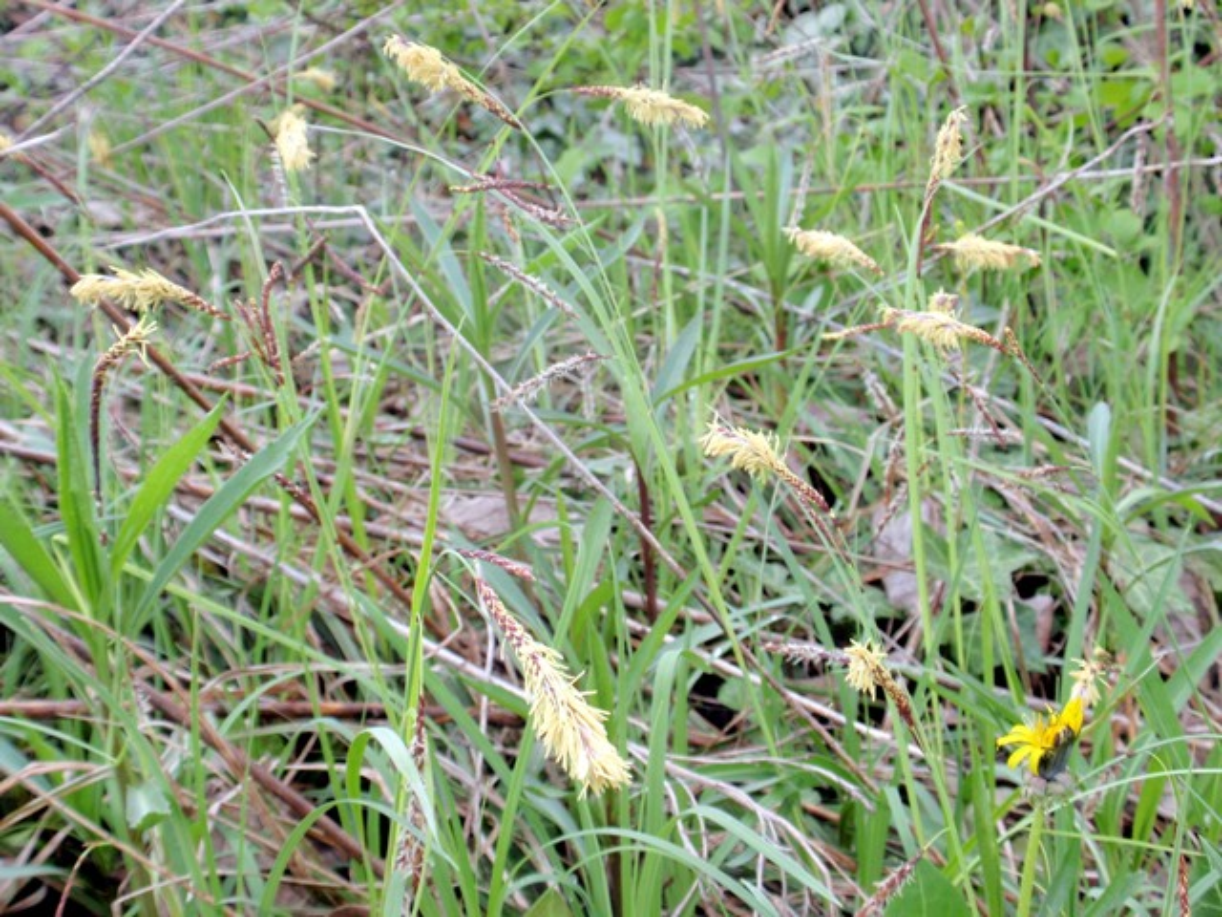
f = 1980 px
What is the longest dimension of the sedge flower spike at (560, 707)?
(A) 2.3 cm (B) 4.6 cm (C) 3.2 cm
(B) 4.6 cm
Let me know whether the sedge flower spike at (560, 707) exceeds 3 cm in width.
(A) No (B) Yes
(A) No
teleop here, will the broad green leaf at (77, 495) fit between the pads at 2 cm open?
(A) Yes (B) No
(A) Yes
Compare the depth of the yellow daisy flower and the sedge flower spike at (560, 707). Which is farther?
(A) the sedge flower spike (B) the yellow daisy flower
(B) the yellow daisy flower
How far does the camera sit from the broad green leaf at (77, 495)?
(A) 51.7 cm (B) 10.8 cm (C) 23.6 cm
(A) 51.7 cm
